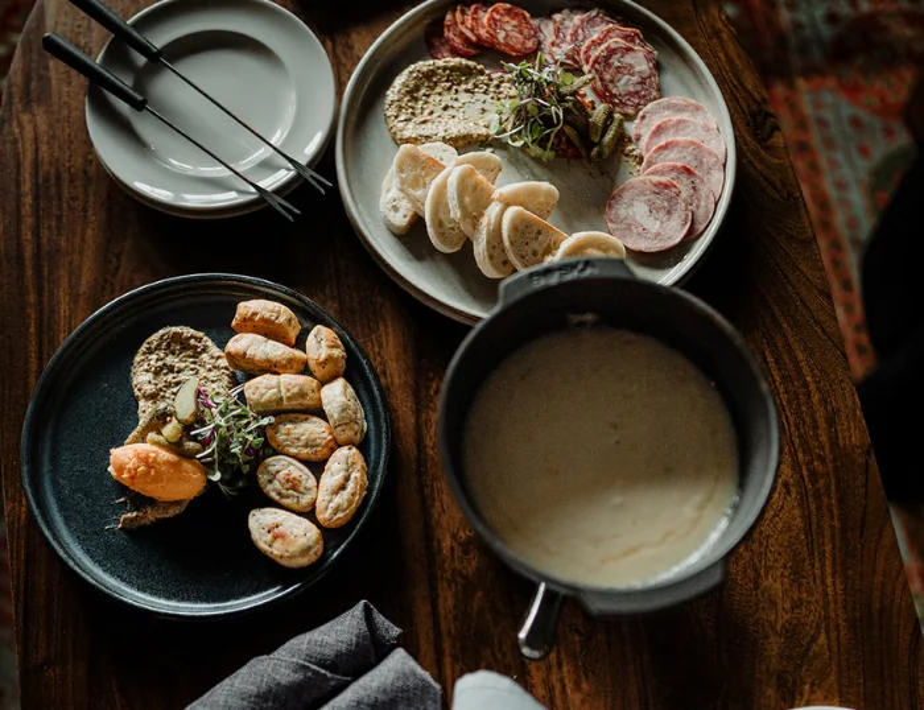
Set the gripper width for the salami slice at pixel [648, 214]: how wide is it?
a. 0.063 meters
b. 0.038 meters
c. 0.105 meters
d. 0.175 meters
a. 0.063 meters
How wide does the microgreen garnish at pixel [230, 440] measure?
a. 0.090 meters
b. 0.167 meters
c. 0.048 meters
c. 0.048 meters
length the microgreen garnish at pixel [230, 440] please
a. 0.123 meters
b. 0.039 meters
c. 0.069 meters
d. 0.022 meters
c. 0.069 meters
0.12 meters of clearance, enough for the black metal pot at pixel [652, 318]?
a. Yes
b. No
b. No
